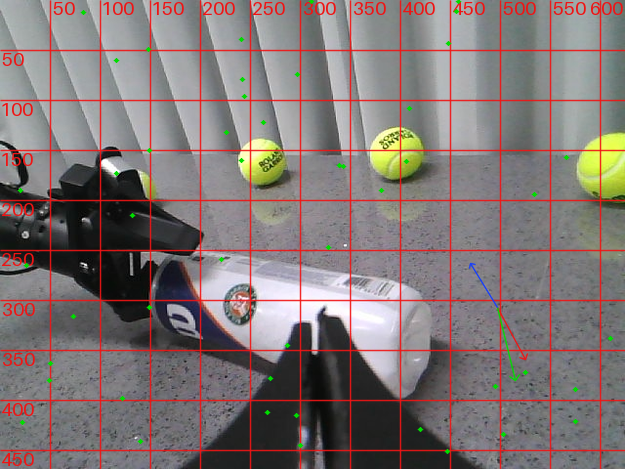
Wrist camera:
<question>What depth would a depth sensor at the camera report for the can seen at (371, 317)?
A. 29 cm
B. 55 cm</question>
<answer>A</answer>
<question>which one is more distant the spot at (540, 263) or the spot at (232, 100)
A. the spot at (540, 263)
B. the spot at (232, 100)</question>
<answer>B</answer>
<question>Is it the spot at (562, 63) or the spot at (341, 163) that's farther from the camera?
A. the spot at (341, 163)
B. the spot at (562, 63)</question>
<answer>A</answer>
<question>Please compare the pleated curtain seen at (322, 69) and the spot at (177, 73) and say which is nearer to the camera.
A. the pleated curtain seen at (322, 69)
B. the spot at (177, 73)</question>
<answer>A</answer>
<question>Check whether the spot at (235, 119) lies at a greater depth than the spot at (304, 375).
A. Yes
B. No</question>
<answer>A</answer>
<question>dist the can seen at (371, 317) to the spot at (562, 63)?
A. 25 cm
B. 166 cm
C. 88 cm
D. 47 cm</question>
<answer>D</answer>
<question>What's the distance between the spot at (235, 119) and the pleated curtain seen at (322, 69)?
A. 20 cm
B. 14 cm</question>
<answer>A</answer>
